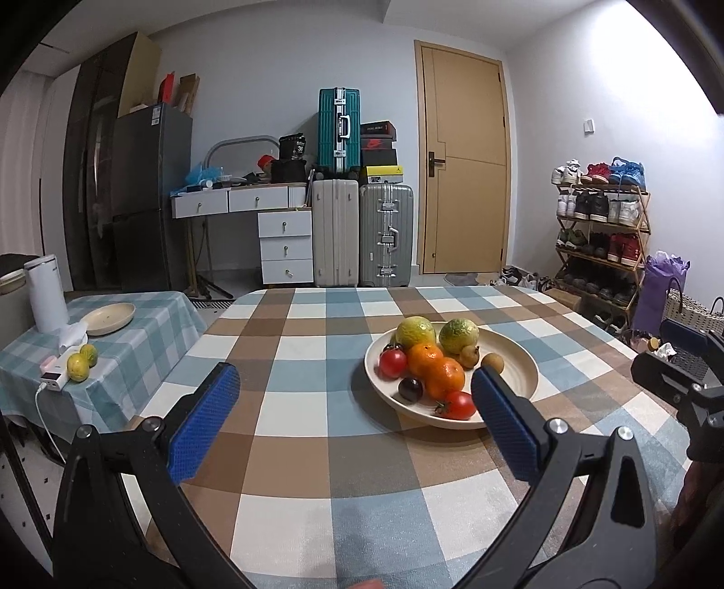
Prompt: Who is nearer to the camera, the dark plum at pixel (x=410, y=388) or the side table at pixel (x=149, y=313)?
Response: dark plum

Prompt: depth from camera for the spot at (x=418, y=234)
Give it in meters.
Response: 2.36

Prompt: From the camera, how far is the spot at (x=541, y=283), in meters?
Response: 1.77

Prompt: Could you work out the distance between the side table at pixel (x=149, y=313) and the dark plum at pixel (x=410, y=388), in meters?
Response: 0.77

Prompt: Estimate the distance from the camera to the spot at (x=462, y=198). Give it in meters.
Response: 2.30

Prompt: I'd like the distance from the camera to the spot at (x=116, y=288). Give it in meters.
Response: 1.69

